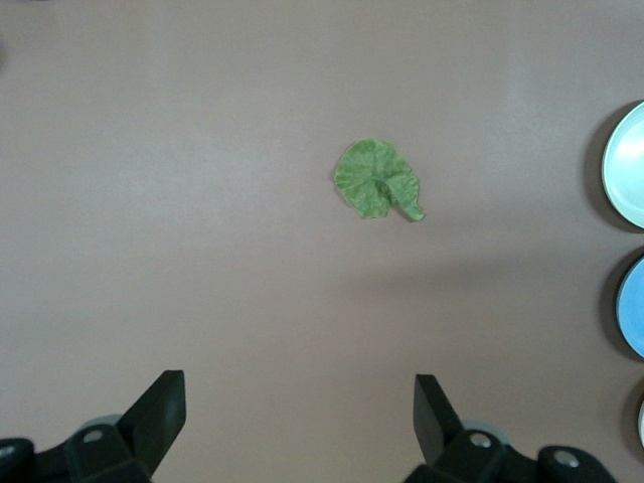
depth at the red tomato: not in the image
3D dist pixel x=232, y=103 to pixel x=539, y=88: 45.3 centimeters
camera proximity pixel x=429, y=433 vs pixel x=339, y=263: pixel x=429, y=433
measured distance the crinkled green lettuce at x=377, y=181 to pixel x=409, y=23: 23.1 centimeters
